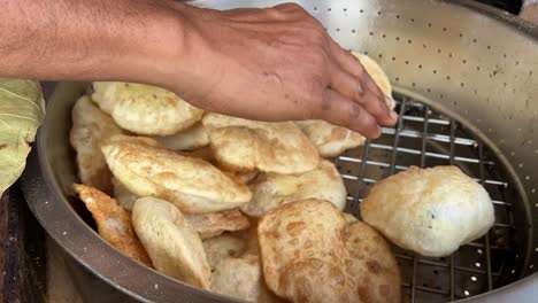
Looking at this photo, is the crispy fried dough at pixel 429,209 or the spot at 529,78 farther from where the picture was taken?
the spot at 529,78
How much distance separates the camera from the golden brown fried bread at pixel 173,177?
73.2 cm
How much distance separates the camera from the spot at 371,160?
87.1 cm
